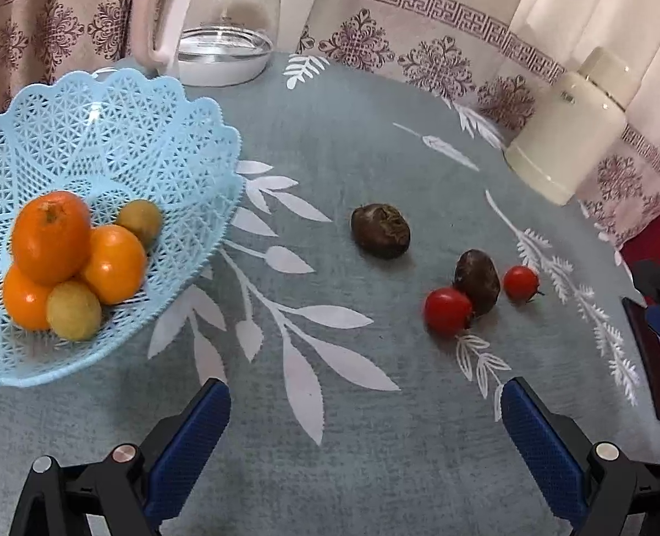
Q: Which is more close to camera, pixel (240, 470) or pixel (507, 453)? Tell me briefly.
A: Of pixel (507, 453) and pixel (240, 470), the one nearer the lens is pixel (240, 470).
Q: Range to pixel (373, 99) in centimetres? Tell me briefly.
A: The depth of pixel (373, 99) is 40.2 centimeters.
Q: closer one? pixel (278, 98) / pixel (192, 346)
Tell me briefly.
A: Of pixel (278, 98) and pixel (192, 346), the lower depth value goes to pixel (192, 346).
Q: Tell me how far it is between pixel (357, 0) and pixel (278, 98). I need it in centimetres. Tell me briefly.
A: Taking depth into account, pixel (357, 0) and pixel (278, 98) are 26.7 centimeters apart.
